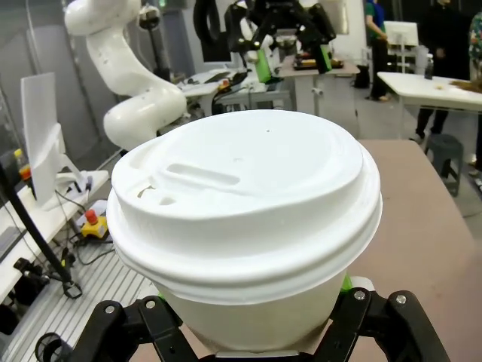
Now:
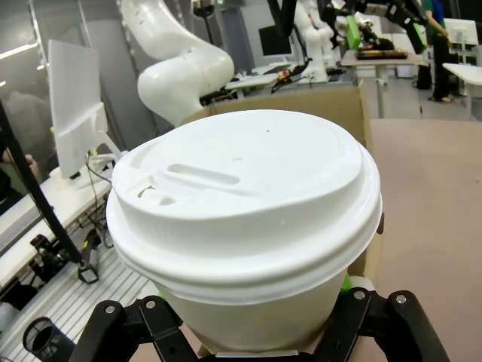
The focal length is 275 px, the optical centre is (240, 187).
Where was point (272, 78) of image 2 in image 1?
[212, 88]
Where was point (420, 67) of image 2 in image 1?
[358, 67]
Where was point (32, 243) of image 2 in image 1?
[15, 266]
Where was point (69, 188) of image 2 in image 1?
[36, 210]
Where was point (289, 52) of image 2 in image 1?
[229, 60]
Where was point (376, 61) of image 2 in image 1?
[313, 71]
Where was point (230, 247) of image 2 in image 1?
moved
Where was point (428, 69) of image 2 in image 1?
[366, 69]
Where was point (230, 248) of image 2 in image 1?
moved
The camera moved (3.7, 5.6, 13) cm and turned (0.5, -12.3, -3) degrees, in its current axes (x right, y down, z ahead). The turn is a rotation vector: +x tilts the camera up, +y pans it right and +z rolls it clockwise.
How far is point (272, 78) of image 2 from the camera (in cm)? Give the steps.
Match in image 1: (212, 88)
Lens distortion: too large to triangulate
Depth ~ 207.8 cm
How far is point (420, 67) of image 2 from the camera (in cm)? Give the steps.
Match in image 1: (358, 67)
Lens distortion: too large to triangulate
Depth ~ 378.4 cm
